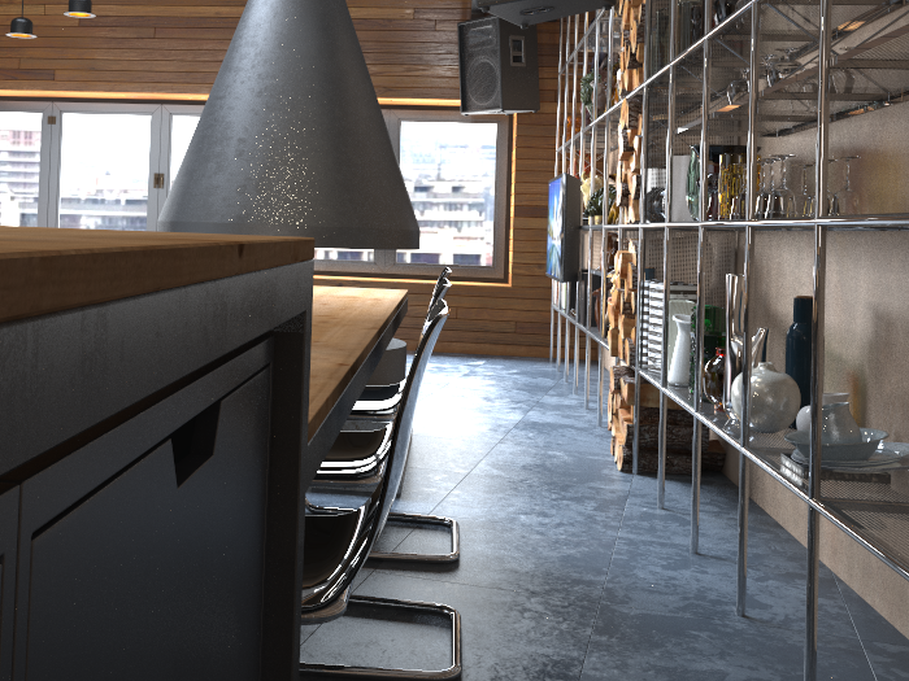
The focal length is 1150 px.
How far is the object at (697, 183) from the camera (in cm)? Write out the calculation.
Opposite edges: (697, 146), (697, 220)
Actual size ≈ 25.3 cm
Apparent size = 220 − 146 = 74 px
Distance = focal length × actual size ÷ apparent size = 1150 × 25.3 ÷ 74 = 393.2 cm
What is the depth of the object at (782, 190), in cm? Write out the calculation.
Opposite edges: (779, 154), (780, 219)
Actual size ≈ 16.7 cm
Apparent size = √((780 − 779)² + (219 − 154)²) = 65 px
Distance = focal length × actual size ÷ apparent size = 1150 × 16.7 ÷ 65 = 295.5 cm
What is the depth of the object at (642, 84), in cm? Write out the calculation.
Opposite edges: (625, 89), (698, 77)
Actual size ≈ 32.0 cm
Apparent size = √((698 − 625)² + (89 − 77)²) = 74 px
Distance = focal length × actual size ÷ apparent size = 1150 × 32.0 ÷ 74 = 497.3 cm
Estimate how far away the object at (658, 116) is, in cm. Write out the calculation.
Opposite edges: (621, 107), (700, 124)
Actual size ≈ 33.7 cm
Apparent size = √((700 − 621)² + (124 − 107)²) = 81 px
Distance = focal length × actual size ÷ apparent size = 1150 × 33.7 ÷ 81 = 478.5 cm
